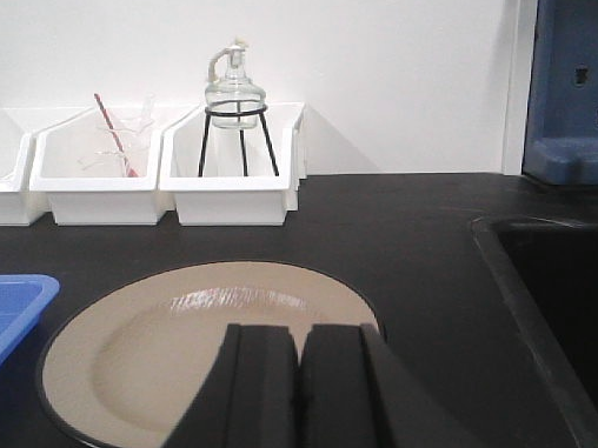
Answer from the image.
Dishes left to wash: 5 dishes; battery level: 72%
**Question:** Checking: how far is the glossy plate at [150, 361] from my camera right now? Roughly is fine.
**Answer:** 16 inches

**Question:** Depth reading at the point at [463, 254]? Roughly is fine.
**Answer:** 24 inches

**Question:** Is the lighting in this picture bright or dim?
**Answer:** Fairly bright

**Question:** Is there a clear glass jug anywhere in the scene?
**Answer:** Yes, a clear glass jug sits on a black stand near the back.

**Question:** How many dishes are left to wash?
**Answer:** 5 dishes

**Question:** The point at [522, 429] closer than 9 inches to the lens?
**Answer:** no

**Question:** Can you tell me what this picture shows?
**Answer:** A dark gripper reaches over a black countertop with a large tan round dish on it, with white bins and a clear glass jug on a black stand toward the back.

